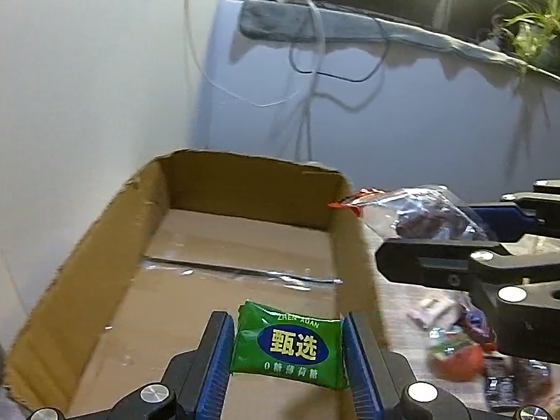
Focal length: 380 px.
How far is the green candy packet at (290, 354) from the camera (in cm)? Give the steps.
Real span ~ 2.0 cm
Edges: (287, 378), (298, 314)
Apparent span = sqrt((298 - 287)**2 + (378 - 314)**2) = 65 px
Distance from the camera = focal length * real span / apparent span = 380 * 2.0 / 65 = 11.7 cm
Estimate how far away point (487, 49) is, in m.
0.651
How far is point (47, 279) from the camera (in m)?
0.244
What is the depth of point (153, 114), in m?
0.439
